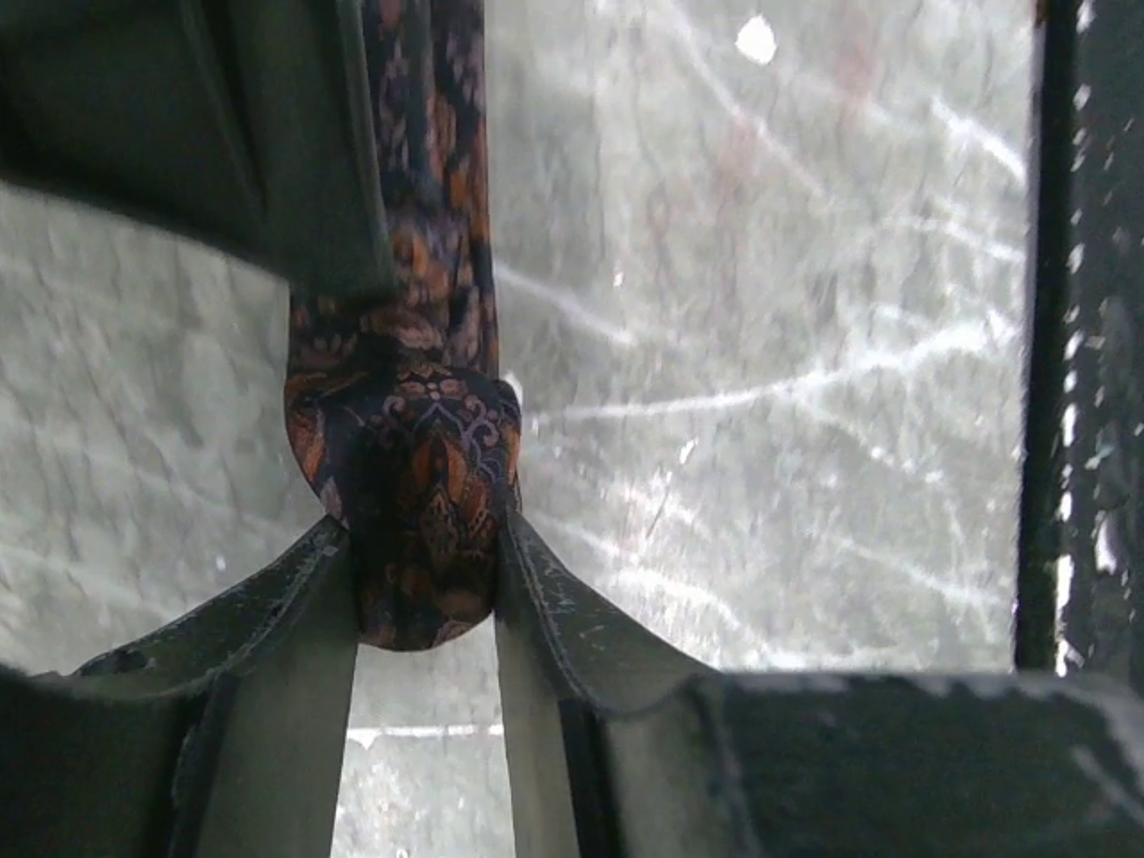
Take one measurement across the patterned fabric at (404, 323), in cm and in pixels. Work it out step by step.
True size ≈ 4.7 cm
Edges: (289, 331), (496, 318)
Size in pixels = √((496 - 289)² + (331 - 318)²) = 207 px
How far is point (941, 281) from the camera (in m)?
0.196
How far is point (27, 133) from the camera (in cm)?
12.1
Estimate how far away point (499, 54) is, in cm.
18.6
